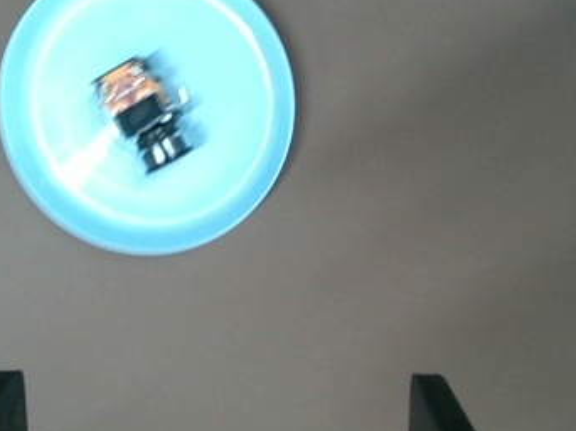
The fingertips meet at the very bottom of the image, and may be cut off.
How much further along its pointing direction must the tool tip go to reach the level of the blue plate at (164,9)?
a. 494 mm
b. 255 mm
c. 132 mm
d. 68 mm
b.
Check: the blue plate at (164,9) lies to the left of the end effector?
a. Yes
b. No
a.
